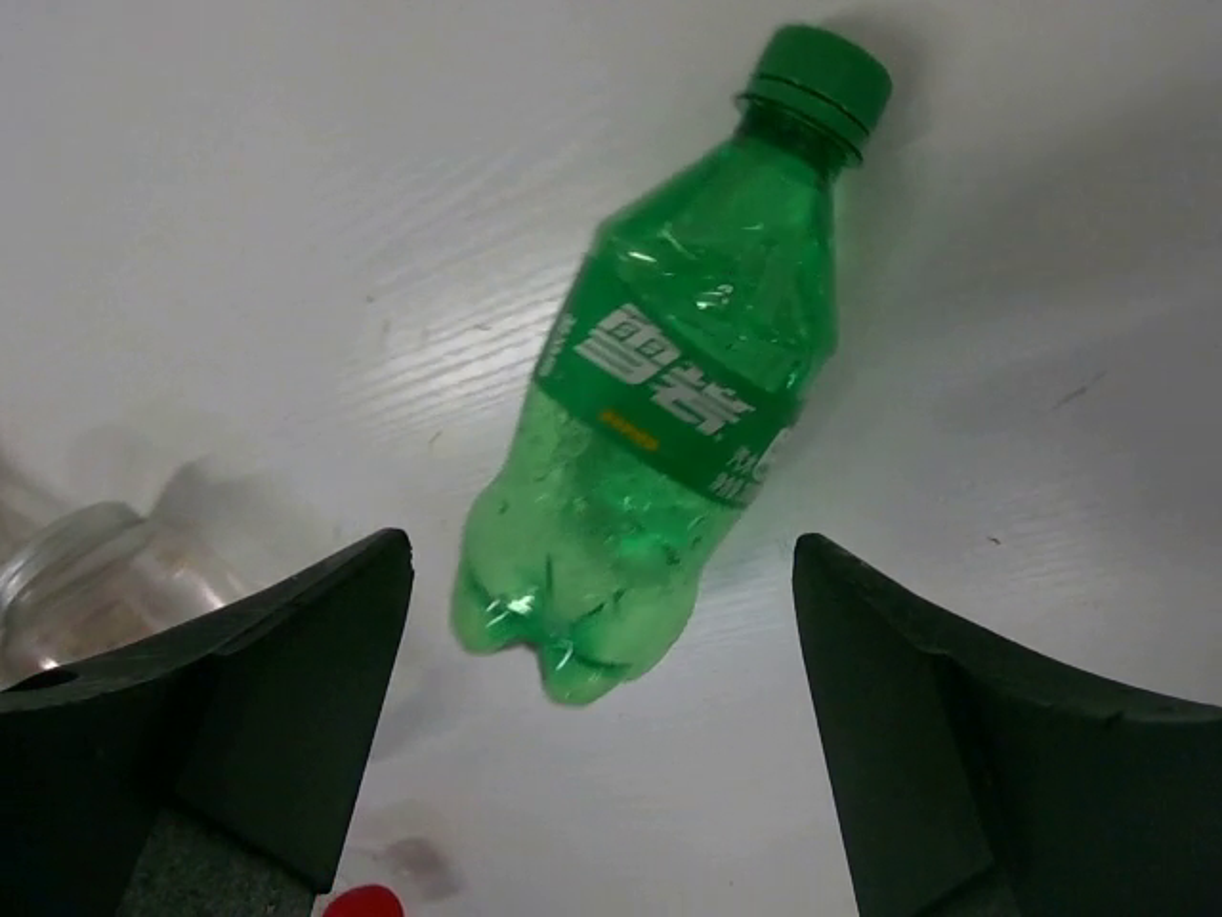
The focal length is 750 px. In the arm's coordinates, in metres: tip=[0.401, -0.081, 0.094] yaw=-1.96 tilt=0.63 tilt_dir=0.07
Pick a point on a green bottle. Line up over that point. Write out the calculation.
Green bottle: at (678, 440)
Spot straight below the gripper: (626, 517)
Error right in the picture ≈ 0.011 m
Error up in the picture ≈ 0.018 m
Picture right, in the arm's axes = (cos(yaw), sin(yaw)) = (cos(-1.96), sin(-1.96)) = (-0.379, -0.925)
Picture up, in the arm's axes = (-sin(yaw), cos(yaw)) = (0.925, -0.379)
Move = error right × picture right + error up × picture up = 0.011 × (-0.379, -0.925) + 0.018 × (0.925, -0.379) = (0.012, -0.017) m
Target = tip + move = (0.401, -0.081) + (0.012, -0.017) = (0.413, -0.098) m
Distance to move = √(0.012² + (-0.017)²) = 0.021 m
Lined up before the move (within 0.02 m)? 0.021 ≥ 0.02, so no
